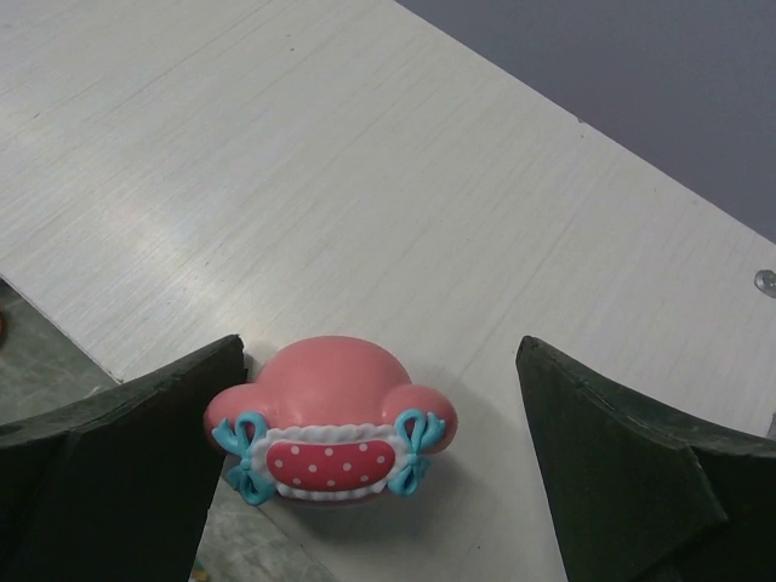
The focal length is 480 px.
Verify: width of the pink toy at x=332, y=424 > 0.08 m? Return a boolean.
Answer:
false
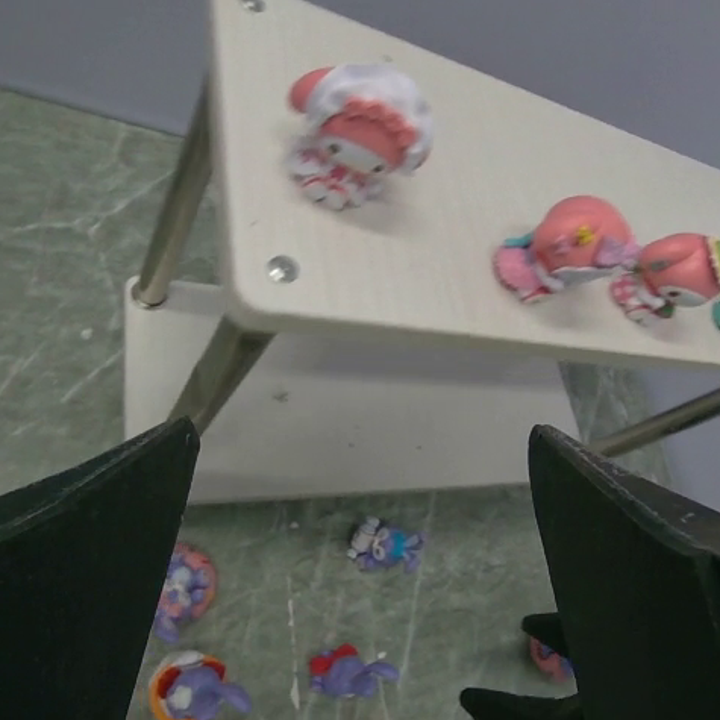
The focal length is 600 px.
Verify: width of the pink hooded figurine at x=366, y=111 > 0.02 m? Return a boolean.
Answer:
true
